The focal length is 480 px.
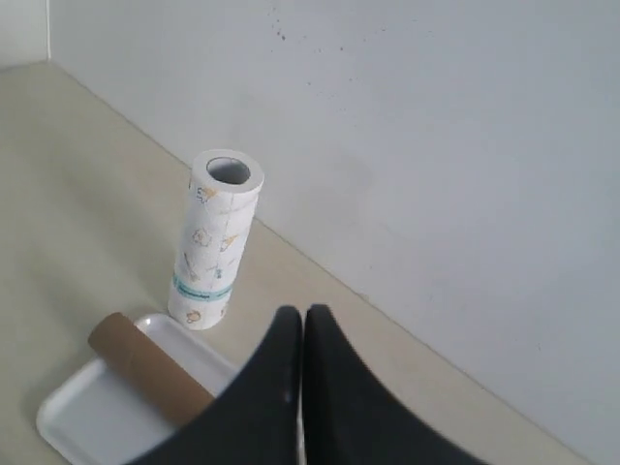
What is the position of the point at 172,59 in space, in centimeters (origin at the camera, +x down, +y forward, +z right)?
(-25.8, 80.8, -22.8)

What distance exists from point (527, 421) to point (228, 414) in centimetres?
77.5

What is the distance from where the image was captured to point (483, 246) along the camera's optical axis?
0.630m

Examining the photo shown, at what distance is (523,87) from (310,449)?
0.517 m

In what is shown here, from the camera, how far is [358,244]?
75.0 centimetres

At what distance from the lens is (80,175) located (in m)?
0.810

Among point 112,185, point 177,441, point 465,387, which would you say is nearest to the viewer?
point 177,441

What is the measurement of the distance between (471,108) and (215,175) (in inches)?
12.20

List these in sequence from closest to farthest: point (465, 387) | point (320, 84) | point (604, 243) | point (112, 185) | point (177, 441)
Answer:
point (177, 441) → point (604, 243) → point (320, 84) → point (465, 387) → point (112, 185)

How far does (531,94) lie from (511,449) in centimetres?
48.3

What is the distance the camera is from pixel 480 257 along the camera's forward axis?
2.103ft

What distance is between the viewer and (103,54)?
90.6 cm

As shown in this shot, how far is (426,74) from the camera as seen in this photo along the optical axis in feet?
1.890

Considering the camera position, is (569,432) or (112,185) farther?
(112,185)

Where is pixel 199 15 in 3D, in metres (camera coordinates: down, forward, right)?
(-0.303, 0.735, -0.167)

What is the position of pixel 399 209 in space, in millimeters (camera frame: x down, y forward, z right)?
(-5, 680, 130)

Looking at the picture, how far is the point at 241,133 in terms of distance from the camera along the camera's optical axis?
79.0 centimetres

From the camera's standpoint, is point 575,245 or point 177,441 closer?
point 177,441

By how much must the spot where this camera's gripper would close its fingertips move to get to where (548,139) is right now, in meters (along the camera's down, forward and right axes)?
(-0.113, 0.410, 0.265)

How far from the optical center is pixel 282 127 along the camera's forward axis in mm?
735

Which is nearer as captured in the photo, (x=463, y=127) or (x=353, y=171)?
(x=463, y=127)

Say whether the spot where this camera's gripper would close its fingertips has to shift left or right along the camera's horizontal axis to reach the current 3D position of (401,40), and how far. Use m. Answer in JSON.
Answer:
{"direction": "right", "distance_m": 0.112}

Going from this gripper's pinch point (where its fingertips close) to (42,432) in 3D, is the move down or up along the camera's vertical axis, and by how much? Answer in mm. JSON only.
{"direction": "down", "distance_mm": 203}

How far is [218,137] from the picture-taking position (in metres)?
0.824

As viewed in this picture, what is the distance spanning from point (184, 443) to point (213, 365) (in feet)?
1.971

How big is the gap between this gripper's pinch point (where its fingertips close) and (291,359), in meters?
0.031

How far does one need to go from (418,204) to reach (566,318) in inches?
9.10
